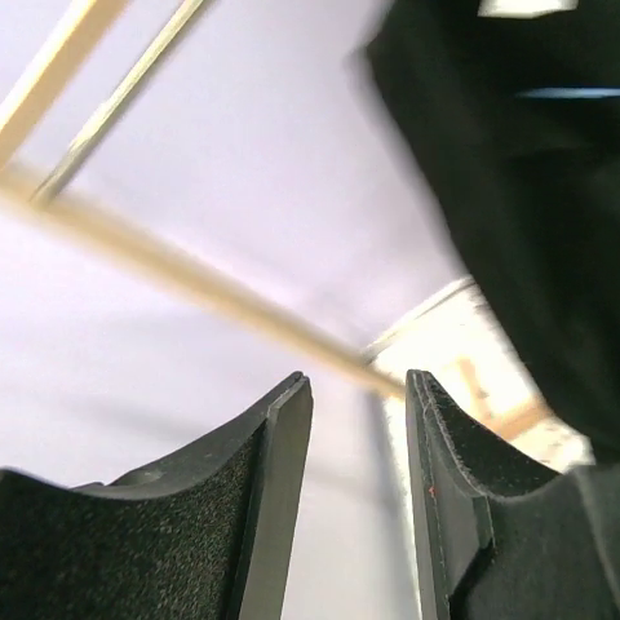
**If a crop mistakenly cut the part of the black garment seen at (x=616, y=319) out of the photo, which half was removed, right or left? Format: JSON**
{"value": "right"}

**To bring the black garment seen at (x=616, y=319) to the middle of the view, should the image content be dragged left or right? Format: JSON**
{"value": "left"}

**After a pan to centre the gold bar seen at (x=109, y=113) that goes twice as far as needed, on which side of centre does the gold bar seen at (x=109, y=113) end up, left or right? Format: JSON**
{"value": "right"}

